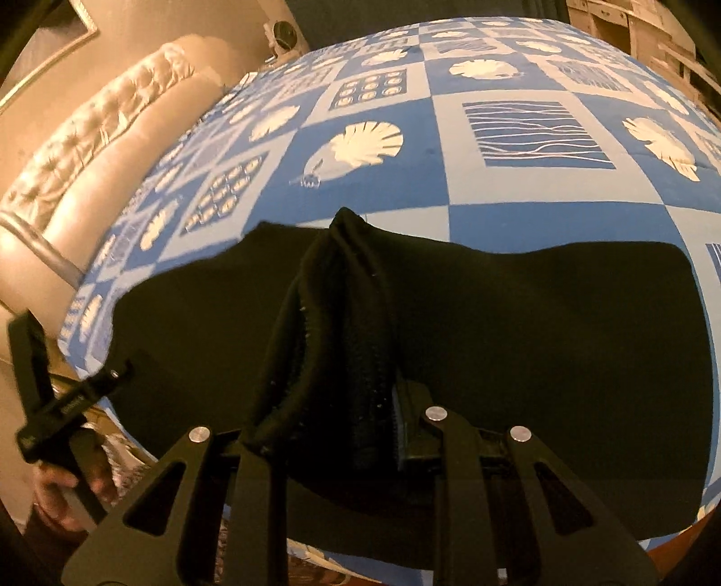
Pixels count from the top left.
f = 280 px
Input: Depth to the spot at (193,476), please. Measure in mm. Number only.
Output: 48
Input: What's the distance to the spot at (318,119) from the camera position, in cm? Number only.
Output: 39.7
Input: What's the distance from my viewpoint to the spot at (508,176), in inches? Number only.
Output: 8.4
